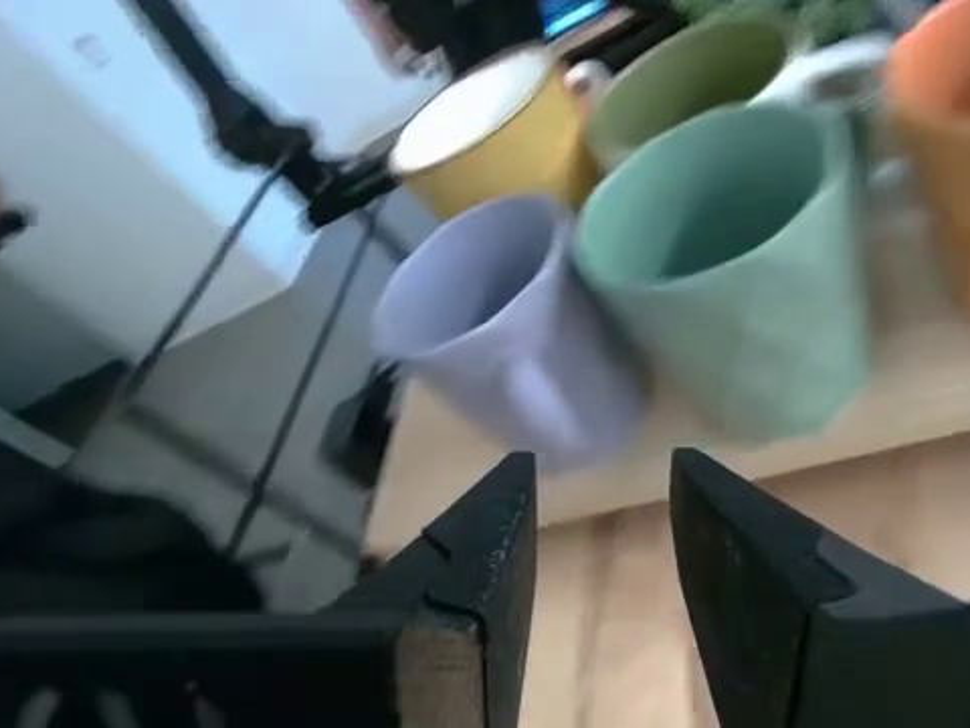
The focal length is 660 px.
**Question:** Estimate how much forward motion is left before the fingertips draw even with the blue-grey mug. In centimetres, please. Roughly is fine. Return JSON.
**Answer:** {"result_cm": 12}

